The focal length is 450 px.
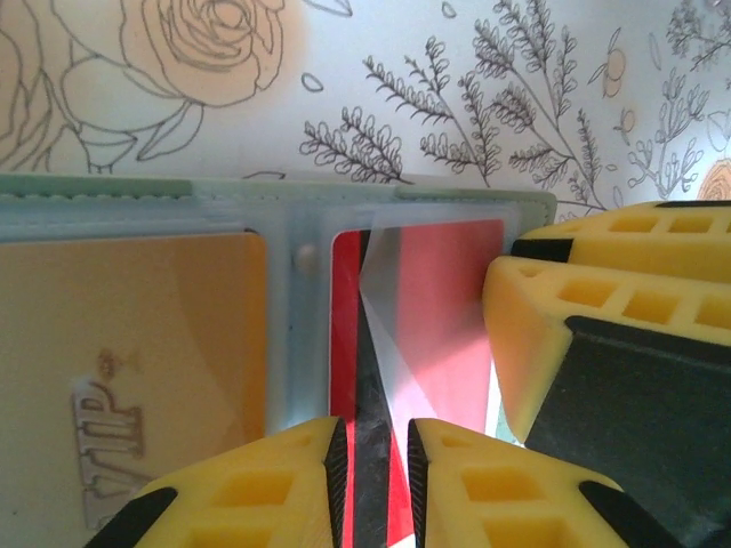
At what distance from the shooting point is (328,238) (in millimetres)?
89

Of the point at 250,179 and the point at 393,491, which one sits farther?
the point at 393,491

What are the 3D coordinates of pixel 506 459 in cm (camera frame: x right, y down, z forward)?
(2.2, 2.9, 7.0)

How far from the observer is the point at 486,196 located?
0.117 m

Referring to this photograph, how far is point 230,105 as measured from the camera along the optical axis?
0.079 metres

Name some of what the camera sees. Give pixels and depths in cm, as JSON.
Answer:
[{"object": "yellow-orange card", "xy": [126, 343], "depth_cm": 7.2}, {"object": "red card", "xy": [440, 297], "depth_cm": 11.0}, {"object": "flowered table", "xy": [229, 114], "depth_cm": 7.9}, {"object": "card holder", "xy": [103, 188], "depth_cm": 7.1}]

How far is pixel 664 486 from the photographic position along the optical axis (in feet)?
0.254

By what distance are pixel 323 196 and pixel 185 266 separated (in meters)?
0.032

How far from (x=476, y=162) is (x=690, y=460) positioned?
0.077 m

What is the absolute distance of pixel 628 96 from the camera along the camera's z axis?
14.2 cm

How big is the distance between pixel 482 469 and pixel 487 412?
0.216ft

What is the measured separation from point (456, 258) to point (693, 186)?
140 millimetres

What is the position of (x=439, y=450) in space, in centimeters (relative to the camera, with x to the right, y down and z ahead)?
(1.2, 2.9, 7.3)

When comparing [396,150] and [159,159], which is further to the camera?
[396,150]

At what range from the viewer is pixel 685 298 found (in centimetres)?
7.8

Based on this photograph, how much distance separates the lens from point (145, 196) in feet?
0.241

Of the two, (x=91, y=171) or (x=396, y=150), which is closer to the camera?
(x=91, y=171)

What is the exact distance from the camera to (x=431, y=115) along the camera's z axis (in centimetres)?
10.3
